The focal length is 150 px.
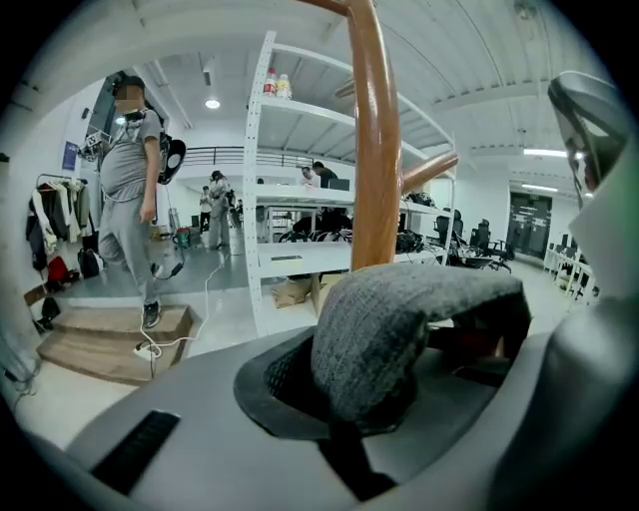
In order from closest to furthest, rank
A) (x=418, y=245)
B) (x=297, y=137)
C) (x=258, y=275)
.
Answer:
(x=258, y=275) < (x=297, y=137) < (x=418, y=245)

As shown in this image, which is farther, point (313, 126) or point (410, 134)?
point (410, 134)

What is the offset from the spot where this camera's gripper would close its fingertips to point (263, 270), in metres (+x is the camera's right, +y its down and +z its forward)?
(-0.257, 0.022, 0.533)

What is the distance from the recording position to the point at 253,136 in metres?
0.48

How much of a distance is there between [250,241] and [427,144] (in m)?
2.08

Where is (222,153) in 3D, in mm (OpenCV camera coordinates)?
(-3775, -3939, 4628)

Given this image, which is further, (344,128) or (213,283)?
(213,283)

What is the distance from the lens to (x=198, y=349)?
77.3 cm

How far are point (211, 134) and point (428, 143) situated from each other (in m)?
6.71

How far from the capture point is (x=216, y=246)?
2.53 meters

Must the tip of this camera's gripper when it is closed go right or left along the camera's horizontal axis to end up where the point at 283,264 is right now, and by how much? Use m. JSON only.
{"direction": "left", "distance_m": 0.174}

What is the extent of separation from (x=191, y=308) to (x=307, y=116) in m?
1.59

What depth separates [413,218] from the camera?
181.3cm

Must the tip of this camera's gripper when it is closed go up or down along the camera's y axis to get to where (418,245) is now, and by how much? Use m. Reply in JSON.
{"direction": "up", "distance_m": 0.131}

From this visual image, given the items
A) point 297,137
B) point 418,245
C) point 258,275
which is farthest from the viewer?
point 418,245

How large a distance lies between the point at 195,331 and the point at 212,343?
0.23 m

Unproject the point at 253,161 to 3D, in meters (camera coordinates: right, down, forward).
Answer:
(-0.261, -0.368, 0.513)

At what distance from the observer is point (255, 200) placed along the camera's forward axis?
0.56 metres

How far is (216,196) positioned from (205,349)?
2542 millimetres

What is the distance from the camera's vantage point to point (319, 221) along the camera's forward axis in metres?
2.51

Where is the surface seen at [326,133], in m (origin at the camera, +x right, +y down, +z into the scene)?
(0.047, -0.733, 0.769)

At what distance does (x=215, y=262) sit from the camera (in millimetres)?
1738

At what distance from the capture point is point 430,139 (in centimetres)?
115.9

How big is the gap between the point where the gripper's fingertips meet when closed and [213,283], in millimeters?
1486

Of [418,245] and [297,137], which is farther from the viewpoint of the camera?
[418,245]

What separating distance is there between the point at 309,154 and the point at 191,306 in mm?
1614

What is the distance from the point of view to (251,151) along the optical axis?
0.50 m
